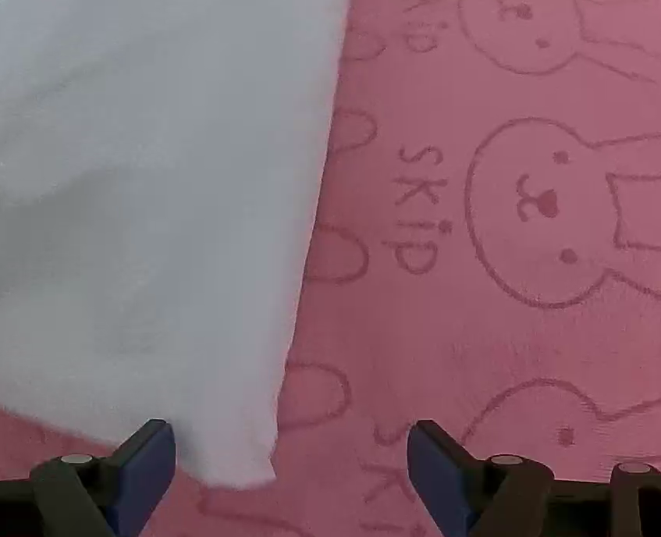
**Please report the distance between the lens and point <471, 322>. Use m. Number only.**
0.185

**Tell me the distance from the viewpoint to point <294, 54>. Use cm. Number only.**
20.6

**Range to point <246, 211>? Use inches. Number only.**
7.3

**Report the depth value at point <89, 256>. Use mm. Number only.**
191

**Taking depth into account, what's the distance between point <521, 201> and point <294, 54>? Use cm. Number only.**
9.6

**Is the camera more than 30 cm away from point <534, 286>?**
Nope

